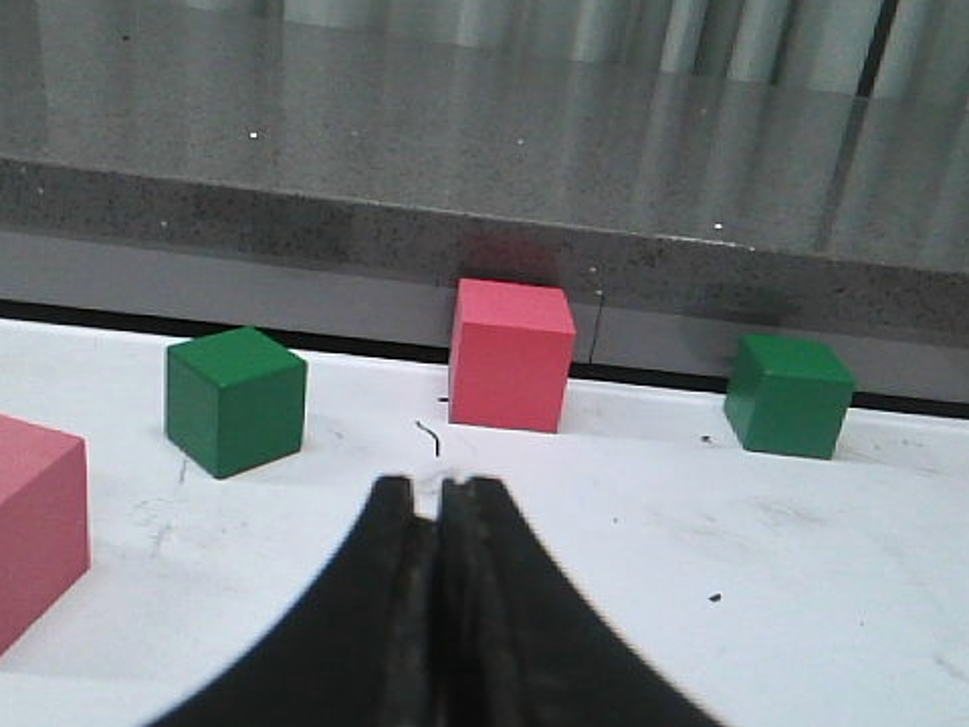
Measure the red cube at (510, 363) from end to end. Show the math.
Actual size ≈ 7.8 cm
Opposite edges: (503, 426), (519, 285)
Apparent size = sqrt((519 - 503)^2 + (426 - 285)^2) = 142 px
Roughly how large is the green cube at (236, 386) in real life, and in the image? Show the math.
Actual size ≈ 7.0 cm
Opposite edges: (236, 330), (236, 473)
Apparent size = 473 - 330 = 143 px
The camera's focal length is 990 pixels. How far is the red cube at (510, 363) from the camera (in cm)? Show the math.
Distance from the camera = focal length * actual size / apparent size = 990 * 7.8 / 142 = 54.4 cm
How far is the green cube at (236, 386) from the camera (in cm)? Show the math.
Distance from the camera = focal length * actual size / apparent size = 990 * 7.0 / 143 = 48.5 cm
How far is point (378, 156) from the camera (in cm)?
64.0
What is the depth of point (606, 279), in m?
0.57
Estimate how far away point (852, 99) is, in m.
1.12
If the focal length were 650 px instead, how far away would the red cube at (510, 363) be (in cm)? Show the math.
Distance from the camera = focal length * actual size / apparent size = 650 * 7.8 / 142 = 35.7 cm
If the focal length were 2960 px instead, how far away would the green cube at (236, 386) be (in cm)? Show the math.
Distance from the camera = focal length * actual size / apparent size = 2960 * 7.0 / 143 = 144.9 cm
